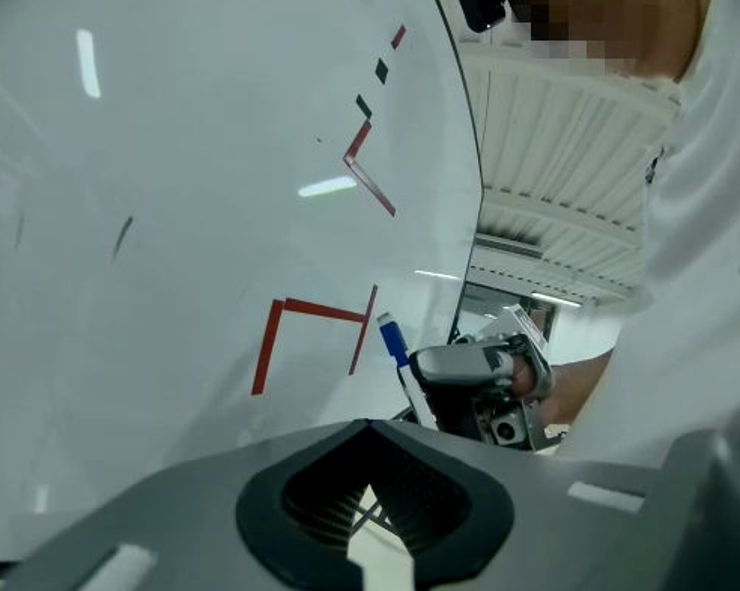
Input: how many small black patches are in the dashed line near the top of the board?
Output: there are two small black patches.
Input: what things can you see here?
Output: there's a shiny white board with red and black tape, a blue and white marker, a second gripper-like device, part of a person in white, and a white ceiling with lights.
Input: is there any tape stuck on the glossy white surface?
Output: yes, there are strips of tape stuck on it.
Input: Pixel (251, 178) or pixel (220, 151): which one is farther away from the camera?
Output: Pixel (251, 178)
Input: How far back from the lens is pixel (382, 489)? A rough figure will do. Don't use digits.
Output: Eighty-two millimetres
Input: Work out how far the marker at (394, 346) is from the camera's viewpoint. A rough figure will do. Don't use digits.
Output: One hundred sixty-six millimetres
